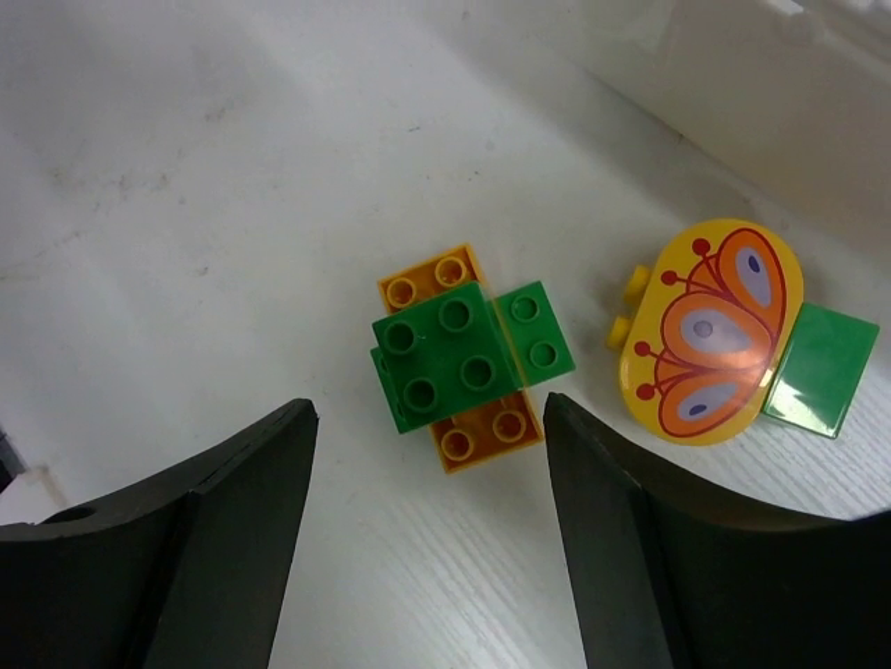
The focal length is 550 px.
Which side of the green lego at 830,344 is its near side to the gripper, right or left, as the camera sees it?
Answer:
Left
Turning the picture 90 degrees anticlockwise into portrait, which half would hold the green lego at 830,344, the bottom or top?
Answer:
Top
